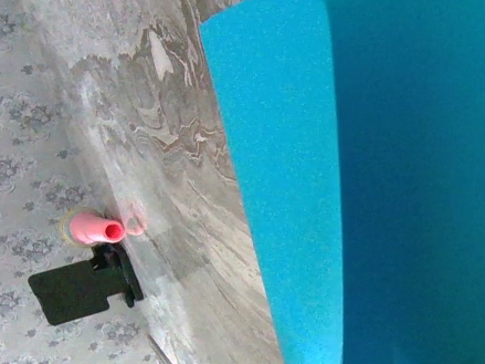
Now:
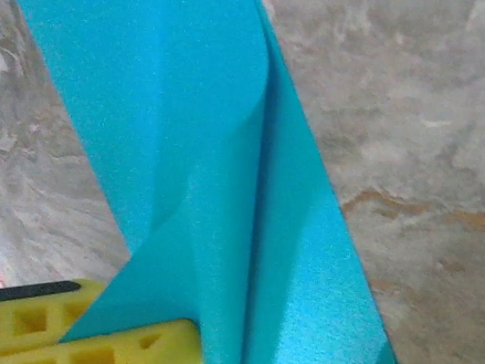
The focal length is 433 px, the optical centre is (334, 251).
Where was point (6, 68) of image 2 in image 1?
[171, 70]
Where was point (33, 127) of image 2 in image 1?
[200, 138]
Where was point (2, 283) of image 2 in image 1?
[154, 243]
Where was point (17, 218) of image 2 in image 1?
[173, 203]
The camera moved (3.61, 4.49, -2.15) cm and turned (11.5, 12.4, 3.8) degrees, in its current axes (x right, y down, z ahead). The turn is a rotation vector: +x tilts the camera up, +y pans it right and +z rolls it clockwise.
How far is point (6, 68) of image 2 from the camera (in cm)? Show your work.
Same point in image 1: (171, 70)
Lens distortion: small
Without the rotation = (171, 70) rotated by (-11.5, -12.4, -3.8) degrees = (57, 166)
Parallax in y = 166 - 68 = 98 px
Pixels from centre = 166 - 251 = -85 px
Depth = (focal length * move down - pixels from centre * move ahead) / parallax = (433 * 4.49 - (-85) * (-2.15)) / 98 = (1944.17 - 182.75) / 98 = 1761.42 / 98 = 18.0 cm
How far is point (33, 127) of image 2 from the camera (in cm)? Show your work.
Same point in image 1: (200, 138)
Lens distortion: small
Without the rotation = (200, 138) rotated by (-11.5, -12.4, -3.8) degrees = (89, 234)
Parallax in y = 234 - 127 = 107 px
Pixels from centre = 234 - 251 = -17 px
Depth = (focal length * move down - pixels from centre * move ahead) / parallax = (433 * 4.49 - (-17) * (-2.15)) / 107 = (1944.17 - 36.55) / 107 = 1907.62 / 107 = 17.8 cm
